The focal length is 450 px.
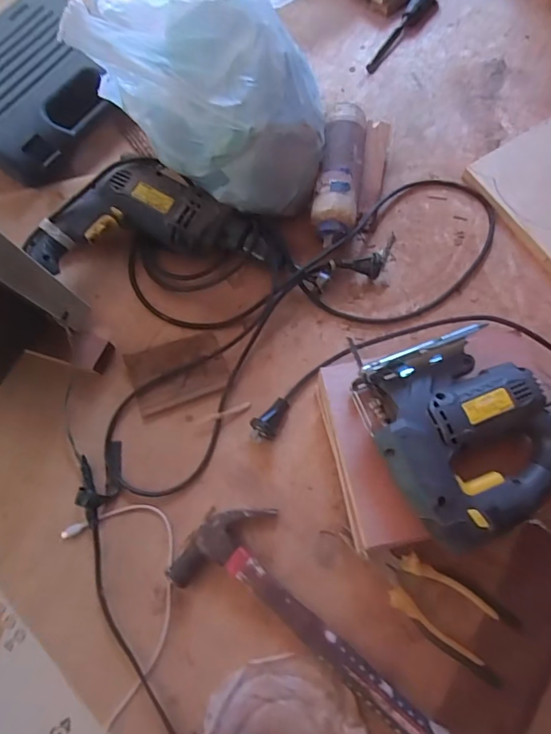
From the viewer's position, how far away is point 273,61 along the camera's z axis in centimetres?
51.1

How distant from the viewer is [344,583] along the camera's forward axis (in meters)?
0.510

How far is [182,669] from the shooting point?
486mm

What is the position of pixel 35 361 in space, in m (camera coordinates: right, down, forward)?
(-0.309, -0.007, 0.586)

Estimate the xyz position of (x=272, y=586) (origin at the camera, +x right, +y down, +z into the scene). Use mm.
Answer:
(-3, 237, 490)

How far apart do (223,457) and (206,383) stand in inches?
3.78

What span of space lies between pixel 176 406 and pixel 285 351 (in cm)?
15.5

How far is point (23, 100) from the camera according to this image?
0.634 m

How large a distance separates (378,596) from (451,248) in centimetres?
45.5

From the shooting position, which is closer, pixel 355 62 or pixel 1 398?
pixel 1 398

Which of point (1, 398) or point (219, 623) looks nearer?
point (219, 623)

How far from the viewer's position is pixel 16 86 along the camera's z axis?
0.644 metres

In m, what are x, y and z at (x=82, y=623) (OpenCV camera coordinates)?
(-0.221, 0.295, 0.521)

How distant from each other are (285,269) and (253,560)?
1.175 ft

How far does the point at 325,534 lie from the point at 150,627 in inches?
8.65

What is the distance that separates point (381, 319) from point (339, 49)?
1.524 ft

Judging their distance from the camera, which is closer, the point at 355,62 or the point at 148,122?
the point at 148,122

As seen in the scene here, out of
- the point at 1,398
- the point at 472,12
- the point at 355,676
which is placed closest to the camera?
the point at 355,676

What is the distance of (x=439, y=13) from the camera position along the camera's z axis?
2.401 ft

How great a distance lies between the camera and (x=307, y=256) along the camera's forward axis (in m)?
0.618

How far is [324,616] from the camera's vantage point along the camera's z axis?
49.8 cm

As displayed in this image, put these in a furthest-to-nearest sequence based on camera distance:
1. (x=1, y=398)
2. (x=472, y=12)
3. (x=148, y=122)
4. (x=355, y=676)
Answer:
(x=472, y=12), (x=1, y=398), (x=148, y=122), (x=355, y=676)

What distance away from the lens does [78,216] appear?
57.4cm
